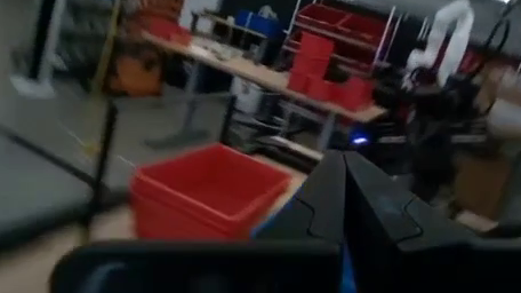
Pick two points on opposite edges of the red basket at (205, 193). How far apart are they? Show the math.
Actual size: about 15.0 cm
Edges: (131, 192), (282, 192)
Size in pixels = 282 - 131 = 151 px
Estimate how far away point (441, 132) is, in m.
0.581
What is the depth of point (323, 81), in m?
2.476
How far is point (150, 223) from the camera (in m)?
0.336
